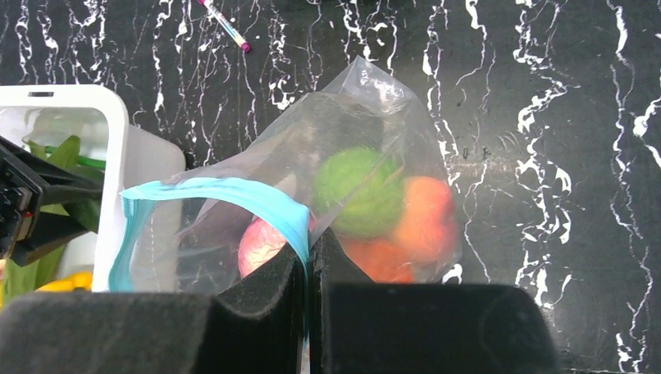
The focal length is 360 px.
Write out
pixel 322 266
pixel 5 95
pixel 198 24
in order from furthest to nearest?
pixel 198 24 → pixel 5 95 → pixel 322 266

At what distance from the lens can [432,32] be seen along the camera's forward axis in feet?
1.375

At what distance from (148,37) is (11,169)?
0.291 meters

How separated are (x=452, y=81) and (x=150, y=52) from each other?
0.423m

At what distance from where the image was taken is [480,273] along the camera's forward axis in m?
0.380

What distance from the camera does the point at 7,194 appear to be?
299 mm

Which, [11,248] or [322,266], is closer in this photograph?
[322,266]

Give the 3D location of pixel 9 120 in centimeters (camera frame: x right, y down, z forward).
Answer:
(-38.9, -8.1, 42.7)

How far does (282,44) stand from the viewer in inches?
18.33

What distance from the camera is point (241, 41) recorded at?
47.4 centimetres

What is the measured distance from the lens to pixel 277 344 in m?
0.066

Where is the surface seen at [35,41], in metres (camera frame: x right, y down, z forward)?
(-0.479, -0.236, 0.575)

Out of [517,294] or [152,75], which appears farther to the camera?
[152,75]

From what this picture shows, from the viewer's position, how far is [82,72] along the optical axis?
1.788 feet

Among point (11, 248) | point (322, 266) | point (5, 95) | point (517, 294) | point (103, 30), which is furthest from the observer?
point (103, 30)

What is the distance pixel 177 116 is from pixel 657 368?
0.612 metres

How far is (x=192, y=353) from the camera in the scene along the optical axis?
0.033 meters

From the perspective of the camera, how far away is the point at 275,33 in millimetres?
469

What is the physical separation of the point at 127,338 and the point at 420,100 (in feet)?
1.368

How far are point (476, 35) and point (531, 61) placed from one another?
2.62 inches

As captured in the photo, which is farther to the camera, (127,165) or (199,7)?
(199,7)

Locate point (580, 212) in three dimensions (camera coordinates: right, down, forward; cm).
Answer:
(25.7, 2.7, 36.3)

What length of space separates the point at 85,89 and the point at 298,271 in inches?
14.07
